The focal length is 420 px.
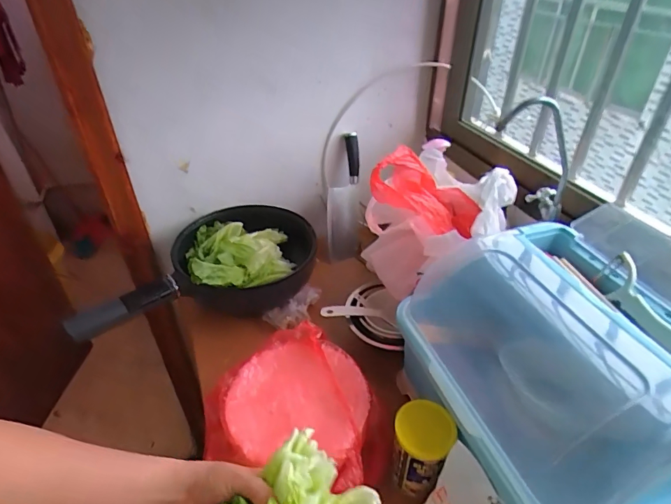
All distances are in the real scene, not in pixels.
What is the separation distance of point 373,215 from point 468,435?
1.359 feet

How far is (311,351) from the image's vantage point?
66.2 centimetres

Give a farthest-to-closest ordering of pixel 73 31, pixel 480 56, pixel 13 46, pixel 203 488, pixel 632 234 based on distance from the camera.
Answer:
pixel 13 46, pixel 480 56, pixel 73 31, pixel 632 234, pixel 203 488

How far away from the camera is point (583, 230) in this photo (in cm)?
59.6

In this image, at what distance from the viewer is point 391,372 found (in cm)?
71.5

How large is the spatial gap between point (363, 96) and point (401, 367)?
54.4 cm

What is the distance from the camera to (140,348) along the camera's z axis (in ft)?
5.585

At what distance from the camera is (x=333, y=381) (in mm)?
630

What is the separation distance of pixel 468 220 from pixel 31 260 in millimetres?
1250

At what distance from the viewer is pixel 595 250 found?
570mm

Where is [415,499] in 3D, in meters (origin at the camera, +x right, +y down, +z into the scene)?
(0.106, 0.328, 0.560)

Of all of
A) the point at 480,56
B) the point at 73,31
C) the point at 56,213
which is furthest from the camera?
the point at 56,213

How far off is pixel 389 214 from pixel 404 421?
0.363 metres

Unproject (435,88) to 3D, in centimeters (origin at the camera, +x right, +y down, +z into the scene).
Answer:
(23.9, -39.1, 101.0)

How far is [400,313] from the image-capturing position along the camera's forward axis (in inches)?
24.66

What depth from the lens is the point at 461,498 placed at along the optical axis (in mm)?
469

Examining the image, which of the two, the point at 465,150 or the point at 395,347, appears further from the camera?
the point at 465,150

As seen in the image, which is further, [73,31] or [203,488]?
[73,31]

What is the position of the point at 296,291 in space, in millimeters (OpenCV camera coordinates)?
(-78, 80, 852)

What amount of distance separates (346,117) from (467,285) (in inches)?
20.99

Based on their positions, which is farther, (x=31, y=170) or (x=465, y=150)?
(x=31, y=170)

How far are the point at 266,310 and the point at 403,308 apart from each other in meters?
0.290

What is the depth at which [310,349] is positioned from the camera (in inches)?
26.13
